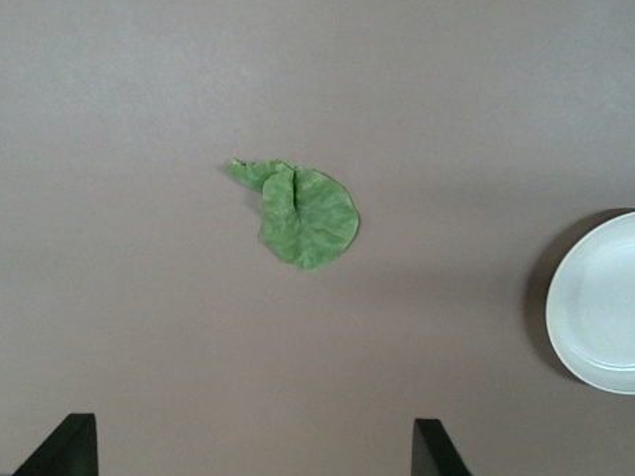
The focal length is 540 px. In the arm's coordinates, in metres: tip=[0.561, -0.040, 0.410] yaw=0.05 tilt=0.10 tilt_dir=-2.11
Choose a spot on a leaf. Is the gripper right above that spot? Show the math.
Leaf: pixel (310, 216)
Where the gripper would land: (301, 235)
Error right in the image ~ 0.009 m
Error up in the image ~ 0.020 m
Image right, in the arm's axes = (cos(yaw), sin(yaw)) = (cos(0.05), sin(0.05)) = (0.999, 0.050)
Image up, in the arm's axes = (-sin(yaw), cos(yaw)) = (-0.050, 0.999)
Move = error right * image right + error up * image up = 0.009 * (0.999, 0.050) + 0.020 * (-0.050, 0.999) = (0.008, 0.020) m
Target = tip + move = (0.561, -0.040) + (0.008, 0.020) = (0.569, -0.020) m
Length of the move = sqrt(0.008**2 + 0.020**2) = 0.022 m
Lined up (within 0.02 m)? 0.022 >= 0.02, so no
